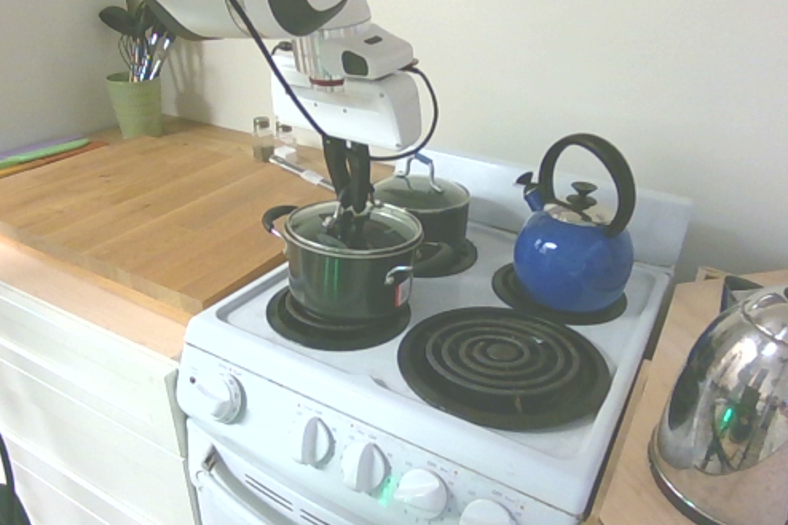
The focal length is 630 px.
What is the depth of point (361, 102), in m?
0.662
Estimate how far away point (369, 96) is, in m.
0.650
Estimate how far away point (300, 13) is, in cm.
53.8
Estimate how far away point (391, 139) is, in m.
0.654
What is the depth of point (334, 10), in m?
0.565
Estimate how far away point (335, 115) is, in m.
0.694
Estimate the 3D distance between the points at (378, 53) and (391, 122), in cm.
6.7
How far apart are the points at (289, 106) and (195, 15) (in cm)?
18.4
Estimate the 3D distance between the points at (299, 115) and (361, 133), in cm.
9.7
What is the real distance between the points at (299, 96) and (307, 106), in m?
0.015
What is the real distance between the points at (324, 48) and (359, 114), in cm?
7.7
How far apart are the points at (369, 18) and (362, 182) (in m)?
0.187
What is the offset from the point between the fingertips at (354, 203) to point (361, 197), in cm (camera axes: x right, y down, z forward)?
0.8, -0.6, -1.2
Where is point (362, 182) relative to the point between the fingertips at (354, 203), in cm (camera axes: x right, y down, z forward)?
1.0, -2.2, -2.3
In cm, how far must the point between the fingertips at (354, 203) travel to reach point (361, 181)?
3.7
